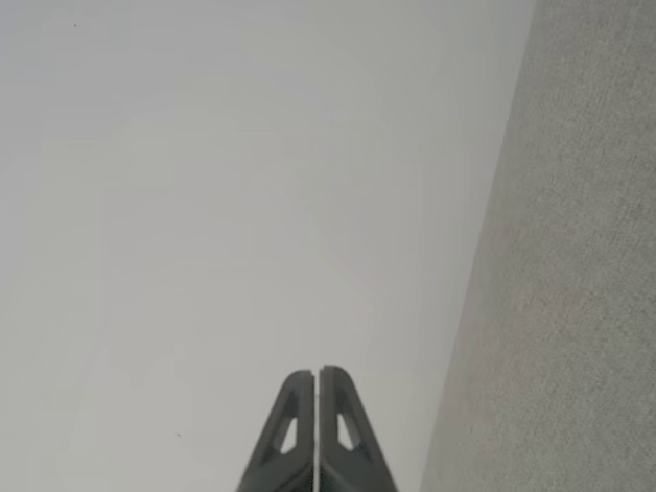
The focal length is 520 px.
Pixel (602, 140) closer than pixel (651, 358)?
No
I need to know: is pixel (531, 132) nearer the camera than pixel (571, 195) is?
No
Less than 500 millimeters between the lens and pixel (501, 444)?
Yes
